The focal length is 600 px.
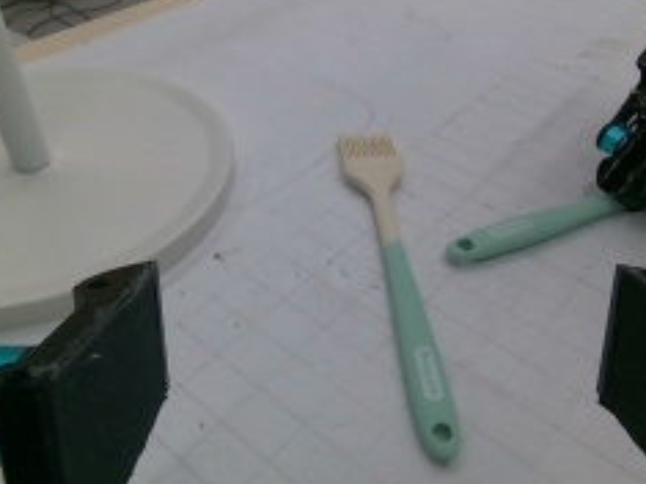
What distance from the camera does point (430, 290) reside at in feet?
0.867

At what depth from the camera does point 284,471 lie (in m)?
0.200

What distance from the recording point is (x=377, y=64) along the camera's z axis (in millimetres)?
427

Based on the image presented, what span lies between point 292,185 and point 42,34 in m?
1.935

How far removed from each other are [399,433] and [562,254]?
12.9 centimetres

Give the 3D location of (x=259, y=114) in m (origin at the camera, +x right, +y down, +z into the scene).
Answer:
(-0.039, -0.079, 0.373)

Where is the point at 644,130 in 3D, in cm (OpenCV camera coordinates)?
(16.3, -5.6, 30.2)

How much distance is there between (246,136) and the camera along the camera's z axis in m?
0.355

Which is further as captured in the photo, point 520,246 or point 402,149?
point 402,149

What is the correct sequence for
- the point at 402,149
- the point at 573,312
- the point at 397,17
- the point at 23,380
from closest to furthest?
the point at 23,380 < the point at 573,312 < the point at 402,149 < the point at 397,17

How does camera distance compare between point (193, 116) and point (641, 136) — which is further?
point (193, 116)

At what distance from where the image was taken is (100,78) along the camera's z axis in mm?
380

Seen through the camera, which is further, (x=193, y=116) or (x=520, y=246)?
(x=193, y=116)

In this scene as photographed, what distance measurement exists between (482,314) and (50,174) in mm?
222

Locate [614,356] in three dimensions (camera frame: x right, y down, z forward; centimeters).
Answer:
(4.8, 1.9, 9.8)

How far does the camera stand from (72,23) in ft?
6.520

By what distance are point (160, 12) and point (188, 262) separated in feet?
0.979

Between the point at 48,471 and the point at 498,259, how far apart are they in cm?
24.3

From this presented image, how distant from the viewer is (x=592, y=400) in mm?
224

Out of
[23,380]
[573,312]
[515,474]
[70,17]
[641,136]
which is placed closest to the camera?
[23,380]

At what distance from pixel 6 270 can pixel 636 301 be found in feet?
0.797

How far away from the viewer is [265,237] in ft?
0.943

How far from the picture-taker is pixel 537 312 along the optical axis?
25.6 centimetres
